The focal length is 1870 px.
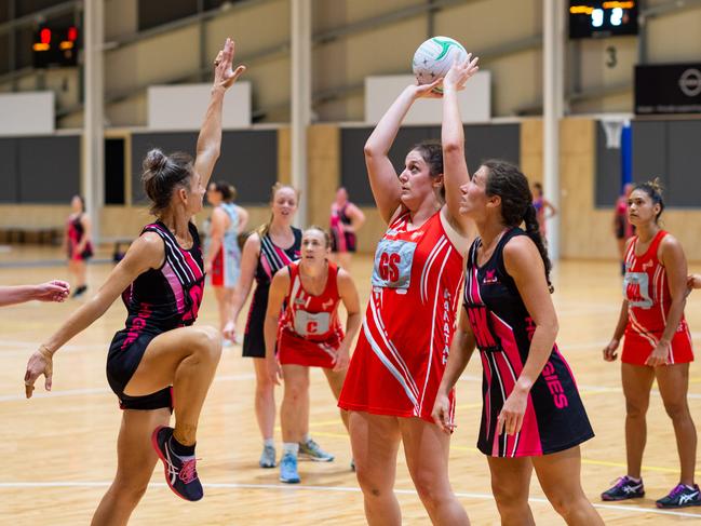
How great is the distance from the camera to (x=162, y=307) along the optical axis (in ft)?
26.4

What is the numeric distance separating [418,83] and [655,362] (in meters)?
2.82

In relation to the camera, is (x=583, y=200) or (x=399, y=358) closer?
(x=399, y=358)

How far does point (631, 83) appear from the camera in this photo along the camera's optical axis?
4272 centimetres

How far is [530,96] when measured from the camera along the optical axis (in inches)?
1762

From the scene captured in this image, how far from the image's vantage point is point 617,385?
1789cm

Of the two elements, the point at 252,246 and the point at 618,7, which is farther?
the point at 618,7

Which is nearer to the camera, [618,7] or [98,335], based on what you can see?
[98,335]

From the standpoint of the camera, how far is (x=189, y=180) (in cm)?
822

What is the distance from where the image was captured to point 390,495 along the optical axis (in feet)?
26.6

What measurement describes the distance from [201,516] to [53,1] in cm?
4607

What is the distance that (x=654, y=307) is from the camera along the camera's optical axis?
11.3m

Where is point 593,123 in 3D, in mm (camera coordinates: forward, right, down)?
(42876, 5575, -3196)

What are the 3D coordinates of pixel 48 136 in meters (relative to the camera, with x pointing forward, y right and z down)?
(54.99, -8.90, -3.72)

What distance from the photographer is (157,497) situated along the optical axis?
11.4 meters

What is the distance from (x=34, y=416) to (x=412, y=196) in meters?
7.94

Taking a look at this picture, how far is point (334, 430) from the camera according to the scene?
14673 millimetres

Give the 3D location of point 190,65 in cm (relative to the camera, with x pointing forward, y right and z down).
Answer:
(5219, -446, -552)

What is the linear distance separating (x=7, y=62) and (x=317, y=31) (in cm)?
1185

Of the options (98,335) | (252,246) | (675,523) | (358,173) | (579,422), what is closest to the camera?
(579,422)

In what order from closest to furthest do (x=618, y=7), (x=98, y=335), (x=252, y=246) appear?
(x=252, y=246) < (x=98, y=335) < (x=618, y=7)

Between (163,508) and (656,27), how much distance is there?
108 feet

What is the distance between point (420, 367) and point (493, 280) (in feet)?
2.17
